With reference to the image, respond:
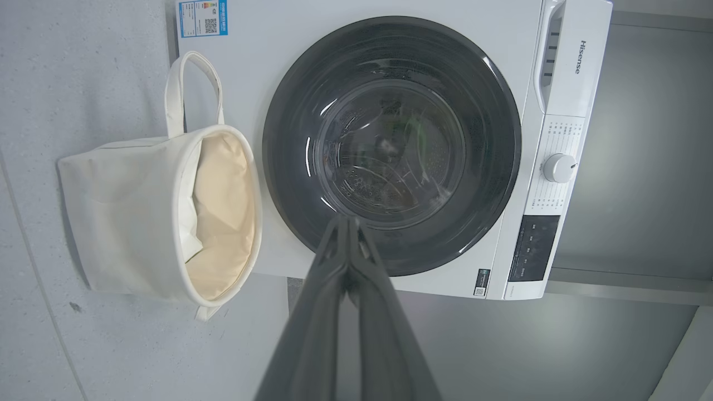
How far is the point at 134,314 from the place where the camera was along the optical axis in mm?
517

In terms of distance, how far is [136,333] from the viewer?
52.6 centimetres

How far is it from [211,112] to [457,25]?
51.7cm

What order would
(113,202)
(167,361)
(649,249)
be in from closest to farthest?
(113,202)
(167,361)
(649,249)

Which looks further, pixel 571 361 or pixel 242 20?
pixel 571 361

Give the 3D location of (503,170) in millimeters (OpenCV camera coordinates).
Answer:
(272, -42, 501)

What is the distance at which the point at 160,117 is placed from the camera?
0.556m

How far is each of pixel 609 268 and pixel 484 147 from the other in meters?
1.591

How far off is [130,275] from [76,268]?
108 millimetres

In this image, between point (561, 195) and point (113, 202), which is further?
point (561, 195)

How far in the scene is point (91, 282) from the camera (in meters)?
0.403

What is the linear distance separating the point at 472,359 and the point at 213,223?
70.55 inches

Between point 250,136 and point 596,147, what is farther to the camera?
point 596,147

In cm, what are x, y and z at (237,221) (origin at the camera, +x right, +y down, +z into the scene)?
(-26.2, 6.4, 59.2)

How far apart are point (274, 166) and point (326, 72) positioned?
21.0 centimetres

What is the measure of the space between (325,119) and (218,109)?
0.659 feet

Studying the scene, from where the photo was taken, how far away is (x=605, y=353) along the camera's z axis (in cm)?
152.1

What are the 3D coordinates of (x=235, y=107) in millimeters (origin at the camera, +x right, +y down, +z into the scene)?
(-254, -180, 565)

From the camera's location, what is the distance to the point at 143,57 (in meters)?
0.509

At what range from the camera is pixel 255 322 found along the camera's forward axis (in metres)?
1.087

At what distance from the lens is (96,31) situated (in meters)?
0.405

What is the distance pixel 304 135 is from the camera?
1.816 ft

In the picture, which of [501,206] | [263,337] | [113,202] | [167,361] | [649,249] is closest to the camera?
[113,202]
